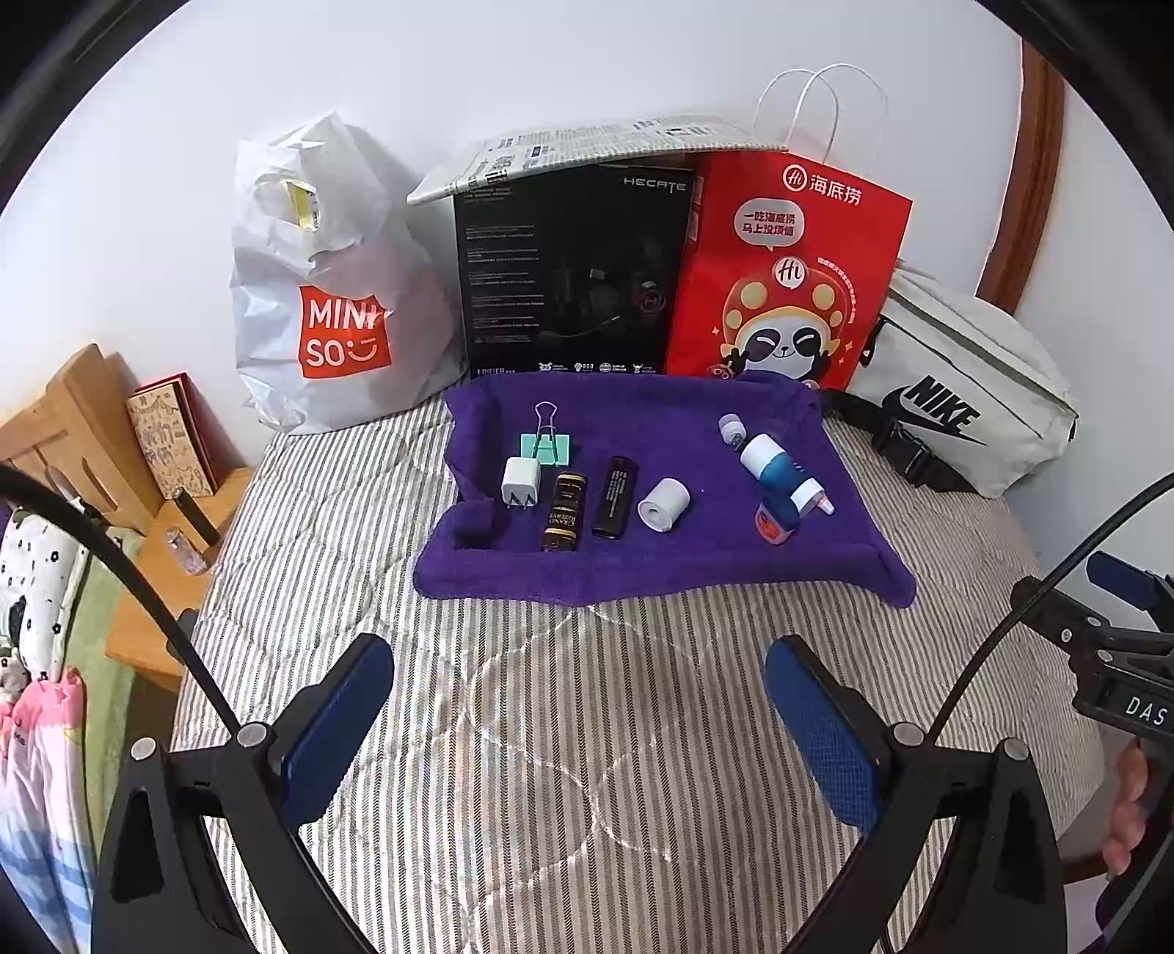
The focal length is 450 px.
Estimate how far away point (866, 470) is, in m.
0.411
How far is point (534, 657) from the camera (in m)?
0.281
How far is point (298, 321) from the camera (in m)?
0.312
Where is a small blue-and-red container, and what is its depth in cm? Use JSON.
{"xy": [773, 519], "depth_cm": 32.3}
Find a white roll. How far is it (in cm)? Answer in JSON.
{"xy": [662, 505], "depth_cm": 32.8}
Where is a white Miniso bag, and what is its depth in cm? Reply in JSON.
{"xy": [331, 294], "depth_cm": 29.6}
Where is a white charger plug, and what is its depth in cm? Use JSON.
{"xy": [519, 481], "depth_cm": 33.7}
